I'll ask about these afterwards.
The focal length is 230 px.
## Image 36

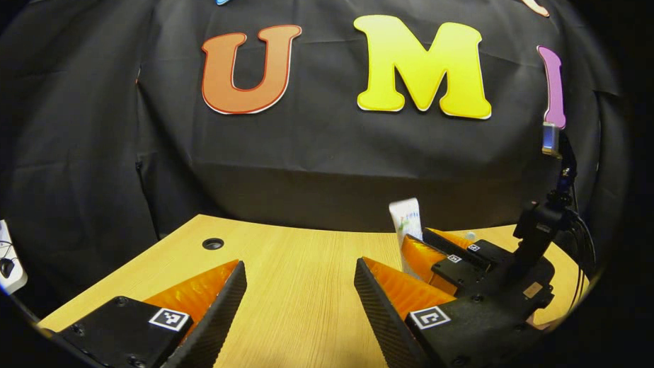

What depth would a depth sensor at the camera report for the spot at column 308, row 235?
It's 539 mm away.

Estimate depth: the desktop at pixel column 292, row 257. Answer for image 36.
The desktop at pixel column 292, row 257 sits about 445 mm away.

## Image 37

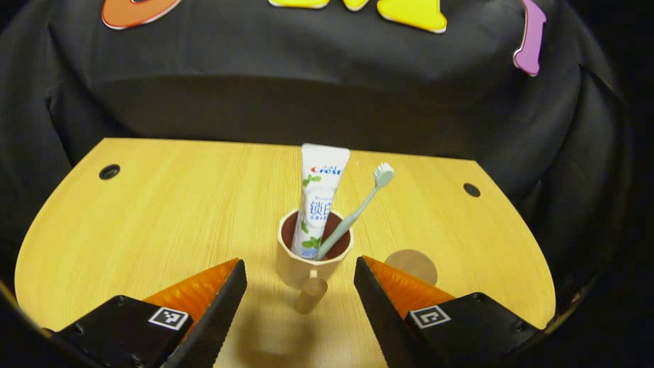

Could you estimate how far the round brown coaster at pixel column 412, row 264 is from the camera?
I'd say 302 mm.

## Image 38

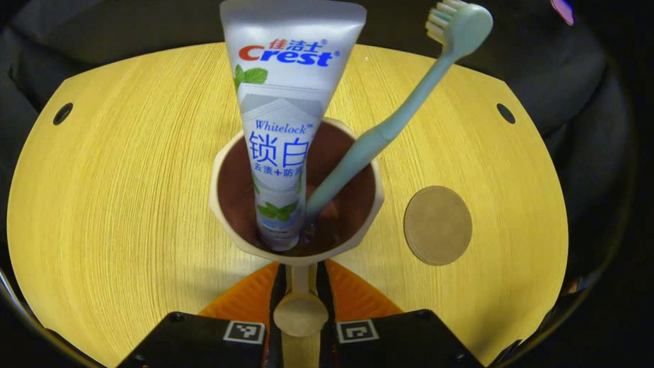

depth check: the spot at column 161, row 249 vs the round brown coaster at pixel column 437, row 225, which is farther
The round brown coaster at pixel column 437, row 225, it's more distant.

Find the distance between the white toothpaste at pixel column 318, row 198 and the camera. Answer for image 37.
About 165 mm from the camera.

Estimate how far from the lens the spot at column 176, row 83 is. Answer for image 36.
Approximately 472 mm.

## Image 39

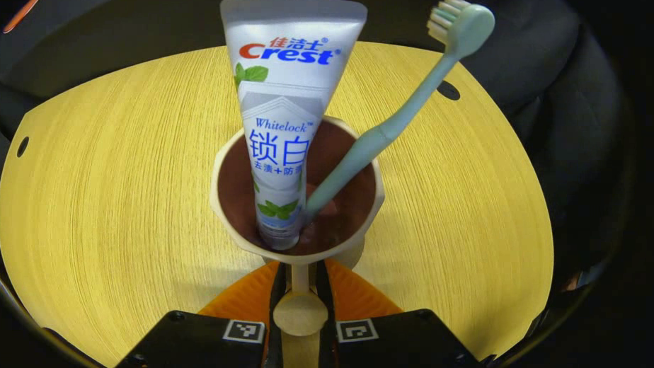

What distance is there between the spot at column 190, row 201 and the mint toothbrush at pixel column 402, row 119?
About 245 mm, straight-line.

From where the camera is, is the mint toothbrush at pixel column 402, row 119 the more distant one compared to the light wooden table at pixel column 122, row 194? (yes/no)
no

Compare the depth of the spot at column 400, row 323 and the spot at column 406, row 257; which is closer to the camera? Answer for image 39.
Pretty sure it's the spot at column 400, row 323.

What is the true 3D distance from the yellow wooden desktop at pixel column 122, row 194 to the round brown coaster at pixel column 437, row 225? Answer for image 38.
Roughly 398 mm.

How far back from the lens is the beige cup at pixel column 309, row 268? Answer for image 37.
Around 193 mm.

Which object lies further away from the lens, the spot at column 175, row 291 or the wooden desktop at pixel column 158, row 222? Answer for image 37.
I'd go with the wooden desktop at pixel column 158, row 222.

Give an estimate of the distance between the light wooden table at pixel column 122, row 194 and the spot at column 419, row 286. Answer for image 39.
About 402 mm, straight-line.

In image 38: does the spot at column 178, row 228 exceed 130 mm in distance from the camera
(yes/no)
yes

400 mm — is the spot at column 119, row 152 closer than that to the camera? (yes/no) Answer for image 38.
yes

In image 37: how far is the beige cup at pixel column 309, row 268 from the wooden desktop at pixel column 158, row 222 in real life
Roughly 251 mm in a straight line.

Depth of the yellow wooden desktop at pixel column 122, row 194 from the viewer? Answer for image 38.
200 mm.

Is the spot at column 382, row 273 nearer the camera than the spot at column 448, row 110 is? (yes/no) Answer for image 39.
yes

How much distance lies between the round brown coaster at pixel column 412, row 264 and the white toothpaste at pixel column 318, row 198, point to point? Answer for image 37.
Roughly 228 mm.

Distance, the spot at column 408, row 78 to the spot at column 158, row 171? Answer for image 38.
Just about 425 mm.

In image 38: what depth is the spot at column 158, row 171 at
Roughly 222 mm from the viewpoint.

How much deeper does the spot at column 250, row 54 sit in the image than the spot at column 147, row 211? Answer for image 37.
Just about 46 mm.

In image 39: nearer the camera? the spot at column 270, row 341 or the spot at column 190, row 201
Closer: the spot at column 270, row 341

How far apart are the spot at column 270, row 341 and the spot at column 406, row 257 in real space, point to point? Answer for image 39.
About 218 mm.

